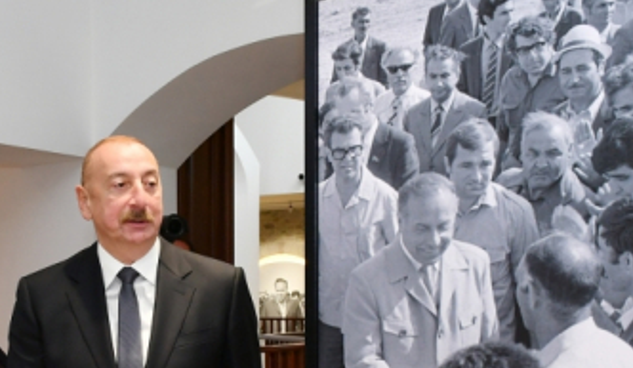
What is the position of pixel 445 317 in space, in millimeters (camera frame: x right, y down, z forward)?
(310, 326, 2315)

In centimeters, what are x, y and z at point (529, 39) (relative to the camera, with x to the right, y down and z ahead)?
(49, -33, 230)

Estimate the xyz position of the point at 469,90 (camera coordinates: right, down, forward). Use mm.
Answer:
(364, -221, 2342)

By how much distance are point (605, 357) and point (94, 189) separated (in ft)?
4.09

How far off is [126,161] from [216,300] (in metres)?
0.41

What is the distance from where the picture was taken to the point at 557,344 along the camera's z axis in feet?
7.28

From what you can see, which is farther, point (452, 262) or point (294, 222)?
point (294, 222)

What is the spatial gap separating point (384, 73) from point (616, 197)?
0.63 m

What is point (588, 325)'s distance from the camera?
7.21ft

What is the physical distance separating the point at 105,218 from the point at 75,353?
1.10ft

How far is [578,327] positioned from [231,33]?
254 centimetres

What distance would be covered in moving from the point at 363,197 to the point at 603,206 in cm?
57

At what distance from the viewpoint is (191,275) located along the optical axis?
2.31 m

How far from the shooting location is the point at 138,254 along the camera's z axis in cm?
230

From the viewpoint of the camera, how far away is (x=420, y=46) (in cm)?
239

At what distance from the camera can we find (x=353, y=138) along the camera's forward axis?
244 centimetres

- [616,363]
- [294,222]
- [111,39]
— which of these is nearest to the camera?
[616,363]

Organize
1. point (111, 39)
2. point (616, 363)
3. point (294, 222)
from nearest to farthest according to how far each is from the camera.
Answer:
point (616, 363) → point (111, 39) → point (294, 222)

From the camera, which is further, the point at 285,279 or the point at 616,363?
the point at 285,279

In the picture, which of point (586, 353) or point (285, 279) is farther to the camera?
point (285, 279)

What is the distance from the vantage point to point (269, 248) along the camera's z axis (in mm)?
23572

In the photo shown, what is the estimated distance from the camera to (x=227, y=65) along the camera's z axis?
177 inches

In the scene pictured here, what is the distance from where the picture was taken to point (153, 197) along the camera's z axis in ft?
7.40
